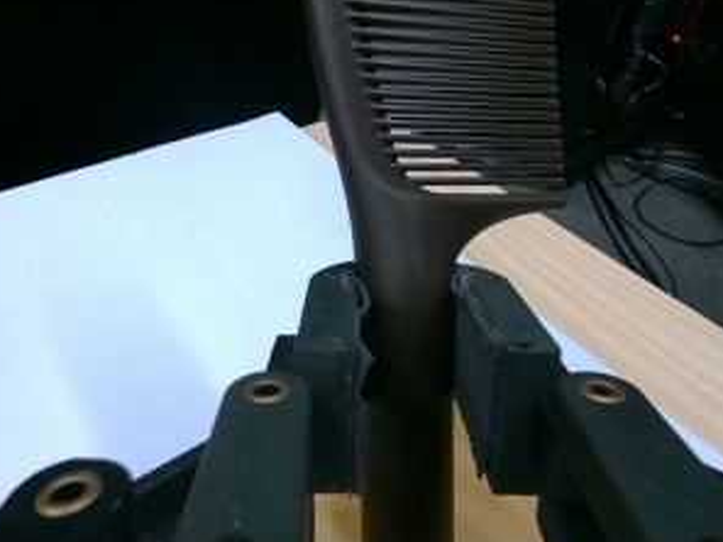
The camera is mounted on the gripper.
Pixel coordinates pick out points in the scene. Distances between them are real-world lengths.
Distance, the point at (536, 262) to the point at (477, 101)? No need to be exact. Roughly 27cm
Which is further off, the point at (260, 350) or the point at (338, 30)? The point at (260, 350)
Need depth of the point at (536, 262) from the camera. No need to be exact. Roughly 34cm
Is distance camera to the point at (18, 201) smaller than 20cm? No
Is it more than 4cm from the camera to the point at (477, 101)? Yes
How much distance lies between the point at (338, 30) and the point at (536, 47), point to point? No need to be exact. Roughly 4cm
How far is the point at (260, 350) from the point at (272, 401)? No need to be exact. Roughly 20cm
